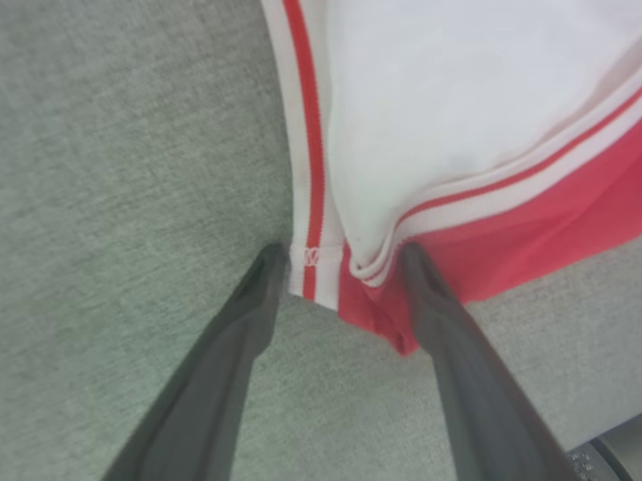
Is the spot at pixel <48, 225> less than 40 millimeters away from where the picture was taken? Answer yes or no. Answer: no
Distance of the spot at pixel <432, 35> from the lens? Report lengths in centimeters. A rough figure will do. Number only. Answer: 8
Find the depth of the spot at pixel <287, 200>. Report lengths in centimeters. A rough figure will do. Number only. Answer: 9
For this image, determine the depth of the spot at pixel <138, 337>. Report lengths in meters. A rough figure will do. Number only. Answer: 0.10
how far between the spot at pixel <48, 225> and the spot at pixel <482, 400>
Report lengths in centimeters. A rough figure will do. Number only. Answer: 11
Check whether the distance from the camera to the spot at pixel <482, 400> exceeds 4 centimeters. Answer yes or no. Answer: yes
